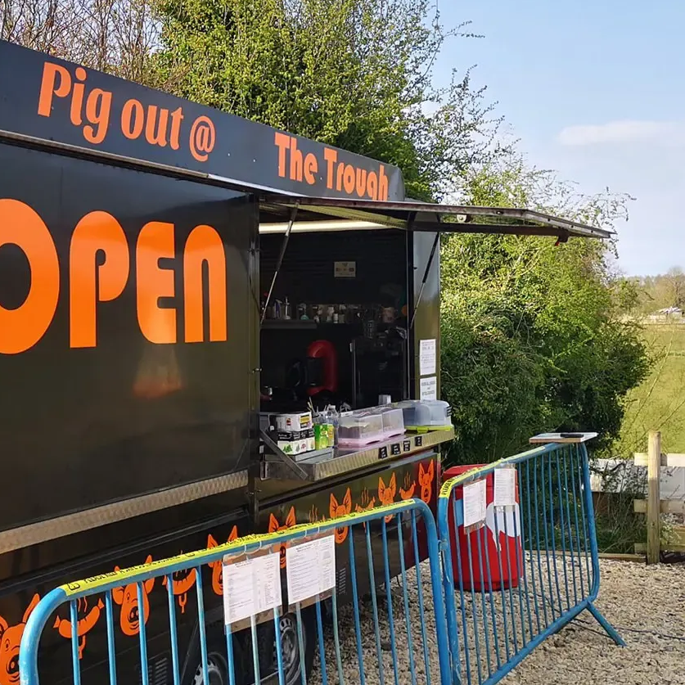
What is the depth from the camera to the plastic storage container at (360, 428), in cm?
593.4
